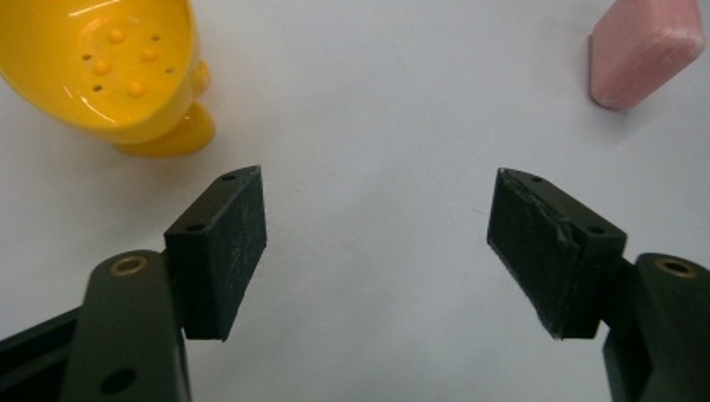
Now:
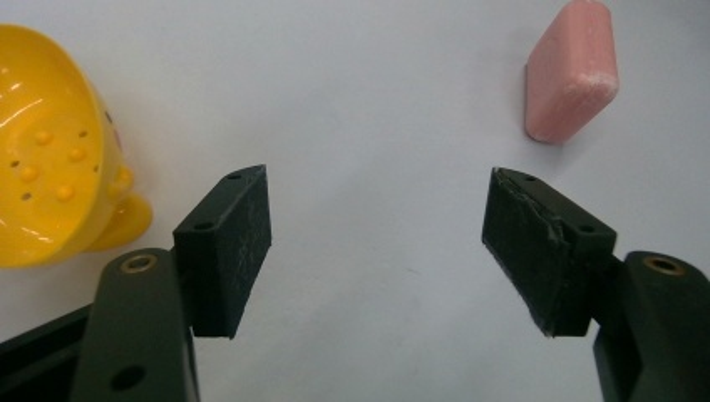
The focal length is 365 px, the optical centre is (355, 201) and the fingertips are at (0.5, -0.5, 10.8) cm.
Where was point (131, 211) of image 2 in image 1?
[197, 120]
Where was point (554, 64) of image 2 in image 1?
[632, 21]
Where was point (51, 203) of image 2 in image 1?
[122, 97]
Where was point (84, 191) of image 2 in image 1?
[156, 90]
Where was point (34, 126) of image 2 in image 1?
[108, 24]
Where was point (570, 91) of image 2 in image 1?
[653, 46]
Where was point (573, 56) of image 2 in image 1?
[657, 10]
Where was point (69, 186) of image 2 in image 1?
[141, 83]
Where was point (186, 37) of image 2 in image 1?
out of view
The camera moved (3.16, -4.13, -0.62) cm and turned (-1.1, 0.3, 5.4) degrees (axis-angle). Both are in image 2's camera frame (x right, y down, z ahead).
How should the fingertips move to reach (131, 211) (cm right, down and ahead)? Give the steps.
Match in image 1: (197, 120)
Lens distortion: small
Corrected for the turn = (197, 120) rotated by (1.1, -0.3, -5.4) degrees = (187, 128)
Disparity in y = 128 − 211 = -83 px
Pixels from centre = 128 − 201 = -73 px
Depth = (focal length × move down − pixels from centre × move ahead) / disparity = (365 × (-4.13) − (-73) × (-0.62)) / (-83) = (-1507.45 − 45.26) / (-83) = -1552.71 / (-83) = 18.7 cm
Right of the camera = (x − centre x) × depth / focal length = (131 − 355) × 18.7 / 365 = -11.5 cm
Down from the camera = (y − centre y) × depth / focal length = (211 − 201) × 18.7 / 365 = 0.5 cm
From the fingertips = (right, down, depth) − fingertips = (-11.5, 0.5, 18.7) − (0.5, -0.5, 10.8) = (-12.0, 1.0, 7.9) cm
If I closed now, would that point be between the fingertips? no
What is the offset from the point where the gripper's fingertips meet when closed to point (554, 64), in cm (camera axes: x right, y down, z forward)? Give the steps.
Match in image 1: (632, 21)
Lens distortion: small
Corrected for the turn = (632, 21) rotated by (1.1, -0.3, -5.4) degrees = (613, -13)
Disparity in y = -13 − 64 = -77 px
Pixels from centre = -13 − 201 = -214 px
Depth = (focal length × move down − pixels from centre × move ahead) / disparity = (365 × (-4.13) − (-214) × (-0.62)) / (-77) = (-1507.45 − 132.68) / (-77) = -1640.13 / (-77) = 21.3 cm
Right of the camera ≈ 11.8 cm
Down from the camera ≈ -8.1 cm
From the fingertips = (right, down, depth) − fingertips = (11.8, -8.1, 21.3) − (0.5, -0.5, 10.8) = (11.3, -7.6, 10.5) cm
If I closed now, would that point be between the fingertips? no
